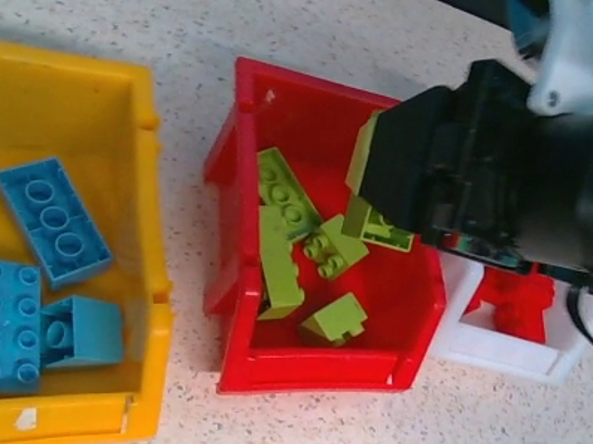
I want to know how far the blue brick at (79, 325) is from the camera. ~281 mm
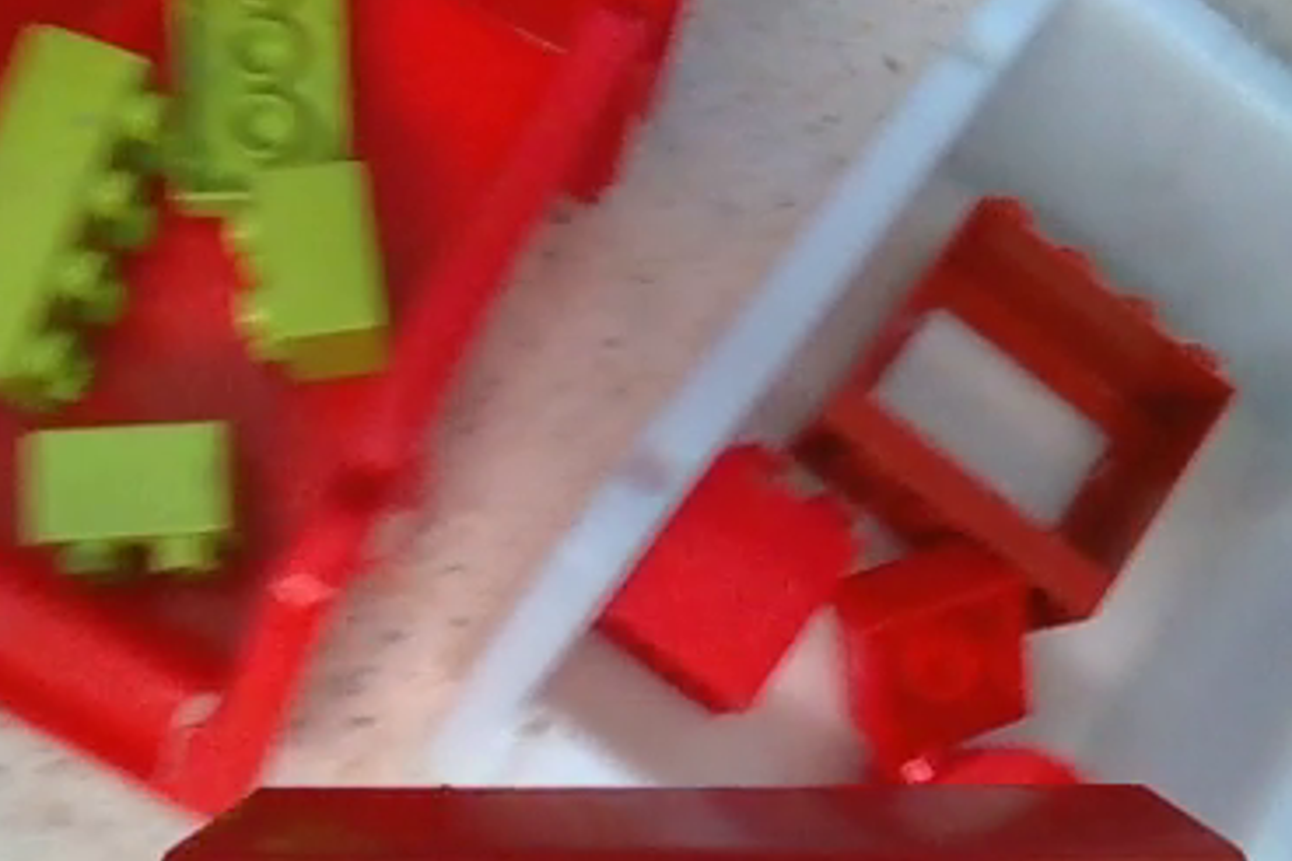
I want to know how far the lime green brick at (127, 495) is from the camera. ~232 mm
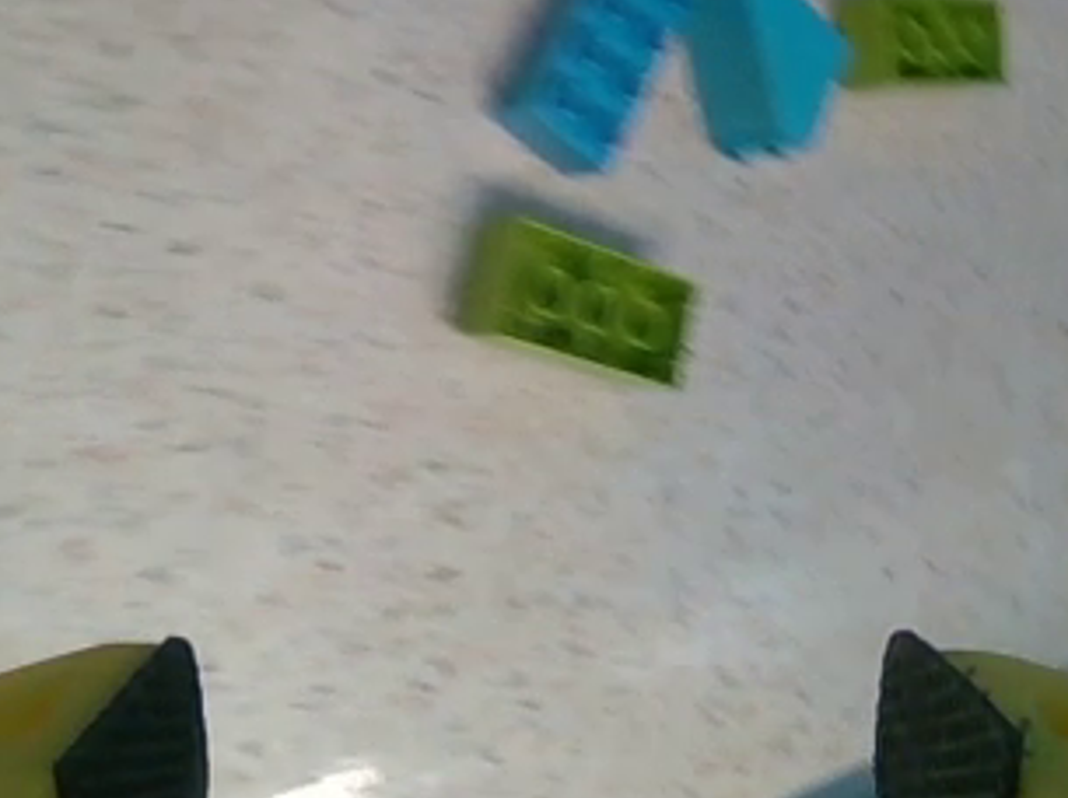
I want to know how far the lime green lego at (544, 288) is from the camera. ~359 mm
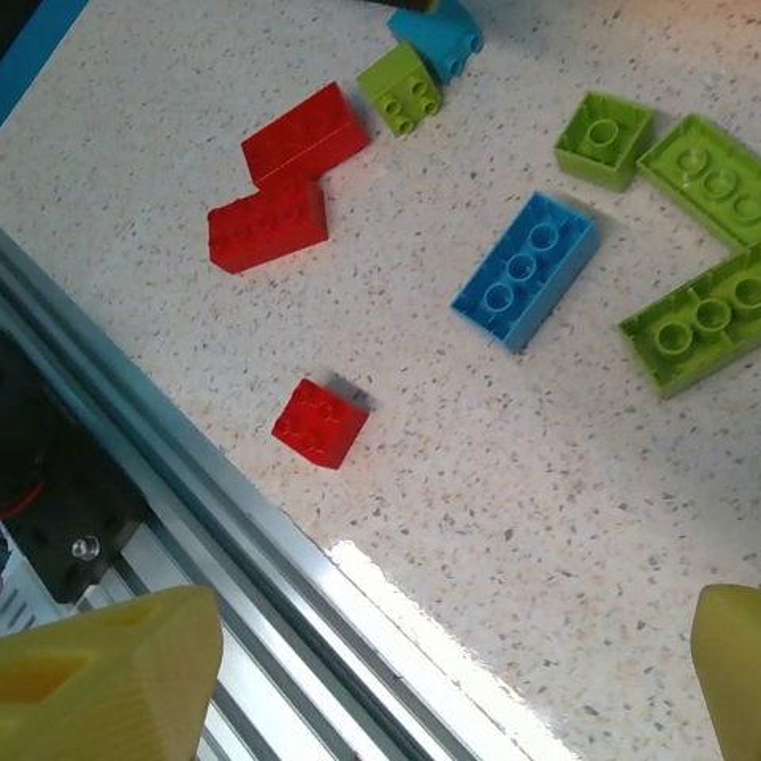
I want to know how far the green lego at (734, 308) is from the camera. ~237 mm
